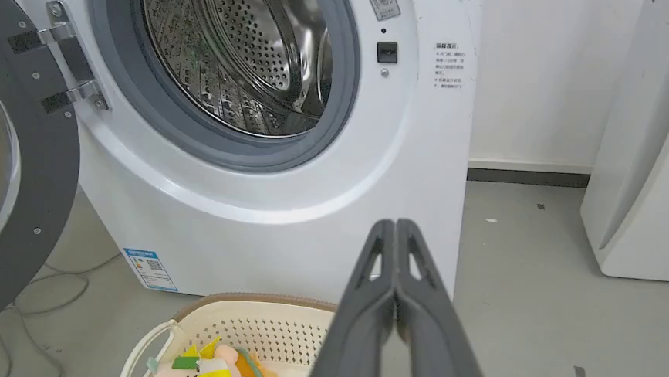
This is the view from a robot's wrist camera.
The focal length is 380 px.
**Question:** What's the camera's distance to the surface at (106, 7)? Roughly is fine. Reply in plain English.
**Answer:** Roughly 0.49 m from the viewpoint.

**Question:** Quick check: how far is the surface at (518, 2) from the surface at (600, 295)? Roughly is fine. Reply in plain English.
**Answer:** I get 0.61 m.

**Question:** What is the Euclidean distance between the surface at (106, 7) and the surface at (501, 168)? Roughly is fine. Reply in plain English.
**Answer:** Straight line: 0.87 m.

